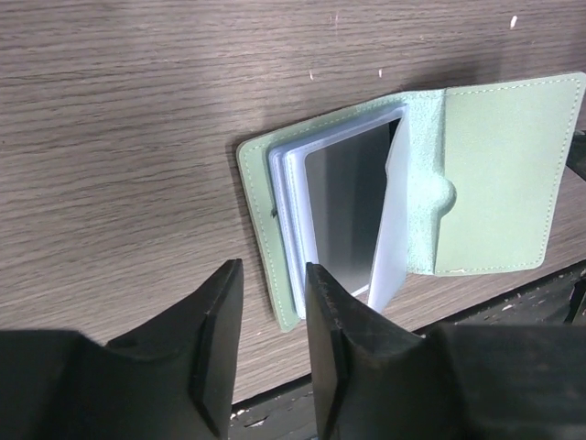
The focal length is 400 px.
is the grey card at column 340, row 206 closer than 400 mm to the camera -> Yes.
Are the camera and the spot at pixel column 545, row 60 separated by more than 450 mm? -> No.
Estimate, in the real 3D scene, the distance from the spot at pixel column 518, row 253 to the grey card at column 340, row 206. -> 106 mm.
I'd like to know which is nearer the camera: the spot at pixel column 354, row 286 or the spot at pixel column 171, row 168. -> The spot at pixel column 171, row 168.
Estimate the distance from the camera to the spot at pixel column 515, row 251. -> 214 mm.
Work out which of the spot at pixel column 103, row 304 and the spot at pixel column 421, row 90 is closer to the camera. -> The spot at pixel column 103, row 304.
